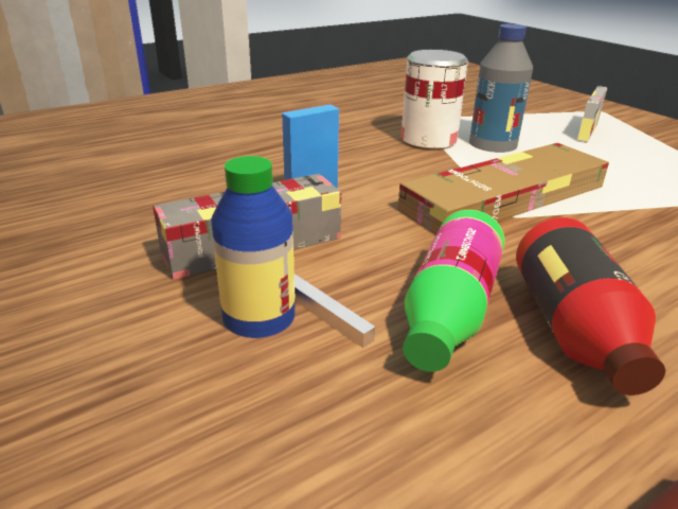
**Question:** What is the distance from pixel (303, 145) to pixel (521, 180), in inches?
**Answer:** 9 inches.

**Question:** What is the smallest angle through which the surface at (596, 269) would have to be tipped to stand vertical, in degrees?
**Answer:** 82 degrees.

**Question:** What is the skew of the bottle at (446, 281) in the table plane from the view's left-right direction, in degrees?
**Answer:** 68 degrees.

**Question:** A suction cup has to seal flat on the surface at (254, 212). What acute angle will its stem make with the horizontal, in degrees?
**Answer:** 31 degrees.

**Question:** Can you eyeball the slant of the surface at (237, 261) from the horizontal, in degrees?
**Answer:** 90 degrees.

